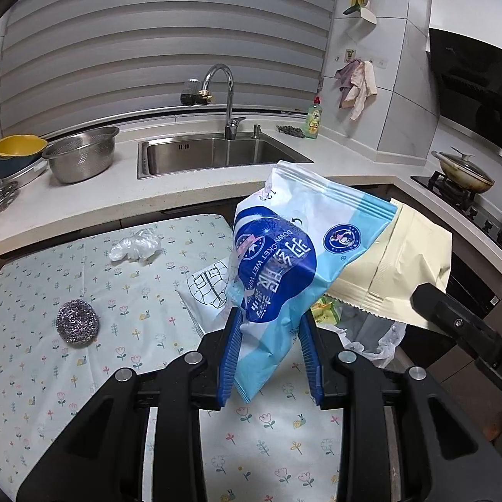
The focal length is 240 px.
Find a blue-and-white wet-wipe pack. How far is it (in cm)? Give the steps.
Pixel: (306, 225)
Edges: (233, 235), (316, 300)
Apparent size = √((316 - 233)² + (300 - 235)²) = 105 px
Physical size ≈ 5.4 cm
Distance from the camera = focal length × physical size / apparent size = 240 × 5.4 / 105 = 12.3 cm
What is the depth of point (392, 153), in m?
0.996
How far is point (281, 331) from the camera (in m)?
0.109
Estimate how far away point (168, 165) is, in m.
0.894
